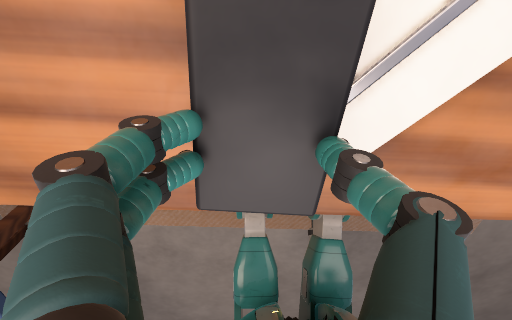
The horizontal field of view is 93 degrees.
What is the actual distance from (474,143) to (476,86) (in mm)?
59

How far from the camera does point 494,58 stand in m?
0.184

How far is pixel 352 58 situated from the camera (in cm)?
11.1

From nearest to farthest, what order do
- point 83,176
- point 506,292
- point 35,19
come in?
point 83,176 → point 35,19 → point 506,292

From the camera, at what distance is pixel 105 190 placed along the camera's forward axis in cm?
6.6

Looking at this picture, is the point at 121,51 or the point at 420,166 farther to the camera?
the point at 420,166

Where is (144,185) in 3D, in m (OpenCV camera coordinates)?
(-0.047, 0.011, 0.102)

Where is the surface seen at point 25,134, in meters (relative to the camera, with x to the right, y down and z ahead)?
(-0.207, -0.023, 0.219)

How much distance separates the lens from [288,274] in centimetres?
155.3

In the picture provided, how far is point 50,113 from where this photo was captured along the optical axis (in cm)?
20.9

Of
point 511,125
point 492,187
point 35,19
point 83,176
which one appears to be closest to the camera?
point 83,176

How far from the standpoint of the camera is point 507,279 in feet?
5.328

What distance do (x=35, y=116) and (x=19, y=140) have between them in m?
0.034

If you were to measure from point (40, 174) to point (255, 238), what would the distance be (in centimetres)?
58.6

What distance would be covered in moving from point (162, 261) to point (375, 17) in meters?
1.608

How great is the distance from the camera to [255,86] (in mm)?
117

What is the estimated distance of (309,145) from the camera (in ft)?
0.439

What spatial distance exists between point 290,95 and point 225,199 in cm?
7.5

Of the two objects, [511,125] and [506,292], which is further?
[506,292]

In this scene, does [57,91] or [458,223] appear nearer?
[458,223]

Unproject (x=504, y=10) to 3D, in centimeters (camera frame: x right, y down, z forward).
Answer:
(17.0, -10.2, 16.7)

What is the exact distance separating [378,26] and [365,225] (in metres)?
1.323

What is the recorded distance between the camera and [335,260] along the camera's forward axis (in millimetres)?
608
